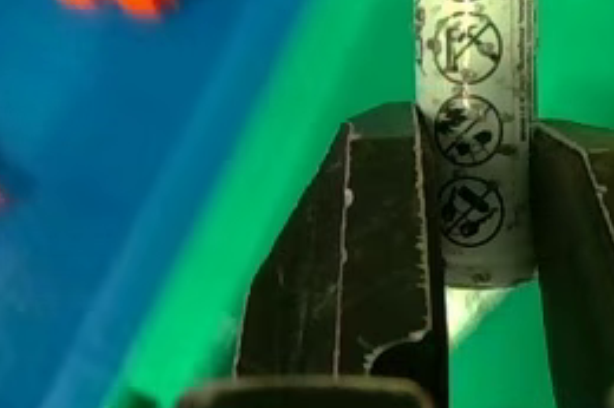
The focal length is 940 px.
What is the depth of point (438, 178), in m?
0.10
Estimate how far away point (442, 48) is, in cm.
10.1
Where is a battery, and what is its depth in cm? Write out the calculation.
Pixel: (473, 55)
Edge pixels: (414, 73), (534, 73)
Size in the image = 534 − 414 = 120 px
Physical size ≈ 1.3 cm
Distance from the camera = focal length × physical size / size in the image = 940 × 1.3 / 120 = 10.2 cm
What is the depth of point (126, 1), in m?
0.22
